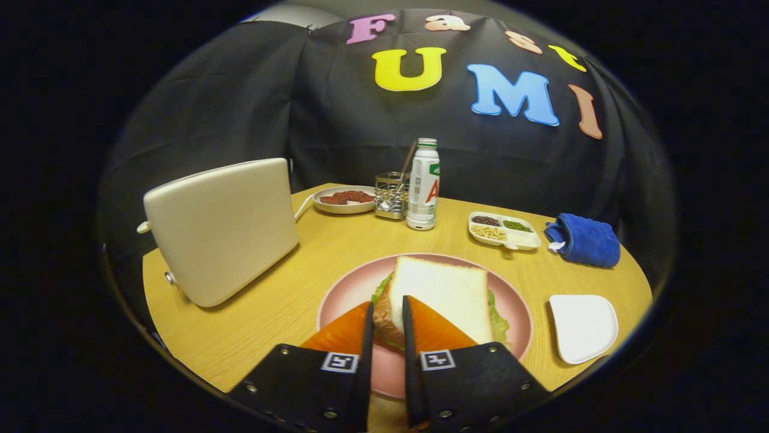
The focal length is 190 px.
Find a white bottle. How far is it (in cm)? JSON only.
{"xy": [423, 186], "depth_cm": 35.8}
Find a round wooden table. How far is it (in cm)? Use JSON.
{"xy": [282, 300], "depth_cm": 19.4}
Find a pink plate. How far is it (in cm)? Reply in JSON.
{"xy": [342, 294], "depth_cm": 19.7}
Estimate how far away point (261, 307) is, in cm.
17.6
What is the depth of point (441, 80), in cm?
50.3
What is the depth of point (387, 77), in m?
0.553
